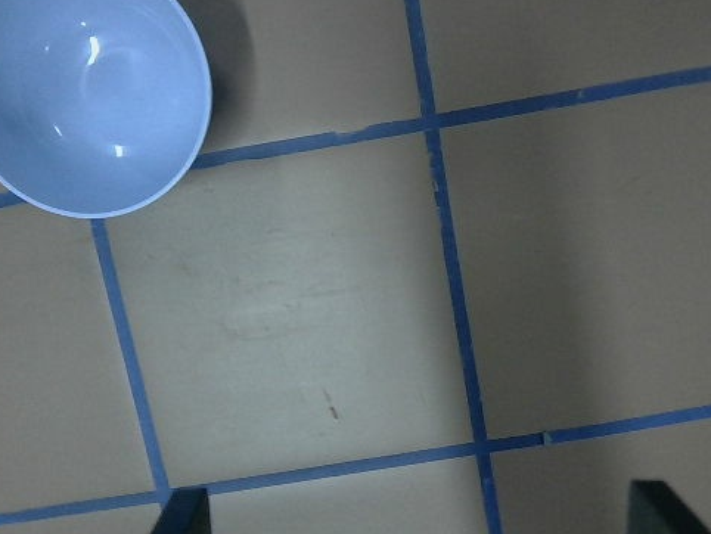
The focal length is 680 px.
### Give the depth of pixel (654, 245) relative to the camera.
Around 47.4cm.

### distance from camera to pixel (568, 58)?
That's 45.0cm.

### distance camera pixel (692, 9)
44.2cm, roughly.

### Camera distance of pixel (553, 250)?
Around 47.7cm.

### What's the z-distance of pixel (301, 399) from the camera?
Its depth is about 50.3cm.

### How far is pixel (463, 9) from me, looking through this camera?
Roughly 44.6cm from the viewpoint.

